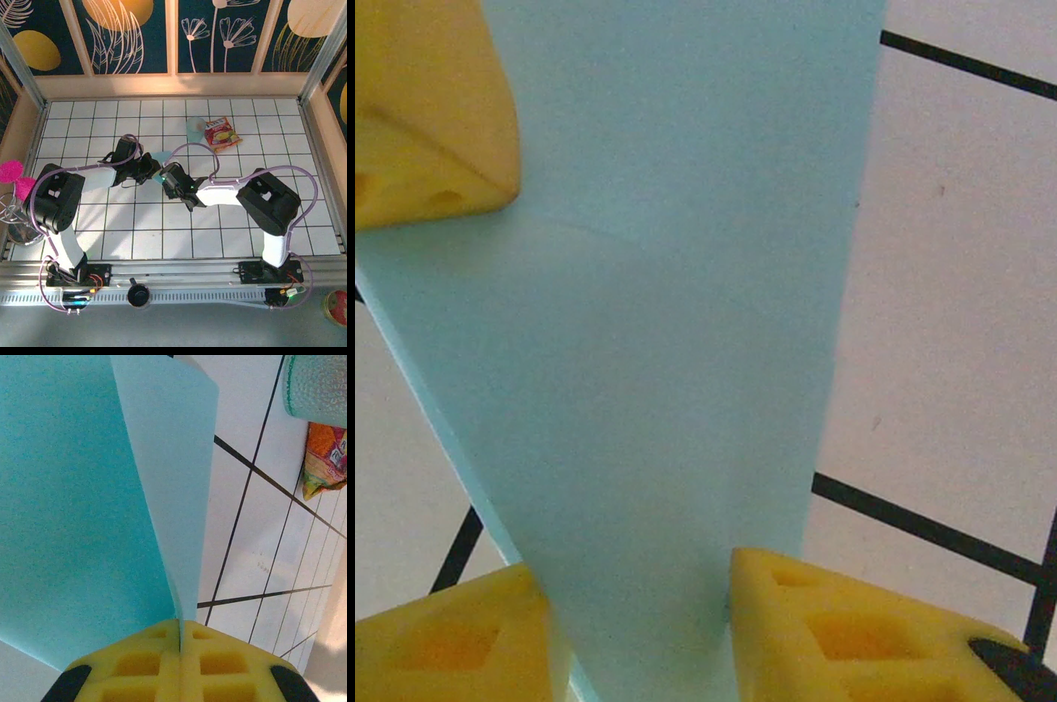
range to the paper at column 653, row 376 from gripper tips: 0.037 m
